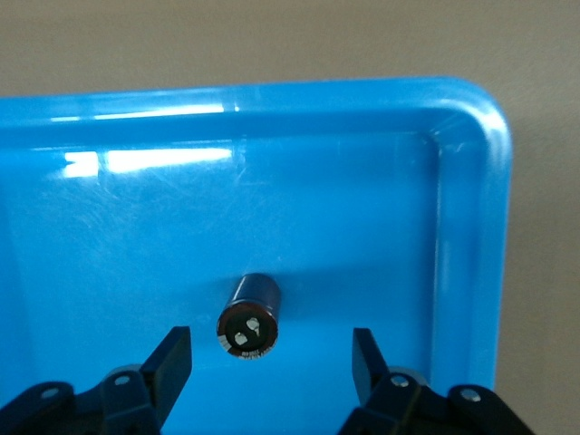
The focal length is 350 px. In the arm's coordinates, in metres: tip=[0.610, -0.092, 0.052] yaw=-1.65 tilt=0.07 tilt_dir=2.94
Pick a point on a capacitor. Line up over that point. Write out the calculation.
Capacitor: at (249, 315)
Where the gripper would land: (271, 351)
Offset right in the image ≈ -0.008 m
Offset up in the image ≈ 0.018 m
Image right, in the arm's axes = (cos(yaw), sin(yaw)) = (cos(-1.65), sin(-1.65)) = (-0.079, -0.997)
Image up, in the arm's axes = (-sin(yaw), cos(yaw)) = (0.997, -0.079)
Move = offset right × image right + offset up × image up = -0.008 × (-0.079, -0.997) + 0.018 × (0.997, -0.079) = (0.019, 0.007) m
New position = tip + move = (0.610, -0.092) + (0.019, 0.007) = (0.629, -0.085) m
Length of the move = √(0.019² + 0.007²) = 0.02025 m
Lined up already (within 0.02 m)? 0.02025 ≥ 0.02, so no
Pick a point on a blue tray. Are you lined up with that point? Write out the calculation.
Blue tray: at (362, 181)
Where the gripper would land: (271, 351)
Offset right in the image ≈ 0.052 m
Offset up in the image ≈ 0.077 m
Image right, in the arm's axes = (cos(yaw), sin(yaw)) = (cos(-1.65), sin(-1.65)) = (-0.079, -0.997)
Image up, in the arm's axes = (-sin(yaw), cos(yaw)) = (0.997, -0.079)
Move = offset right × image right + offset up × image up = 0.052 × (-0.079, -0.997) + 0.077 × (0.997, -0.079) = (0.073, -0.058) m
New position = tip + move = (0.610, -0.092) + (0.073, -0.058) = (0.683, -0.150) m
Length of the move = √(0.073² + (-0.058)²) = 0.093 m
Lined up (within 0.02 m)? 0.093 ≥ 0.02, so no
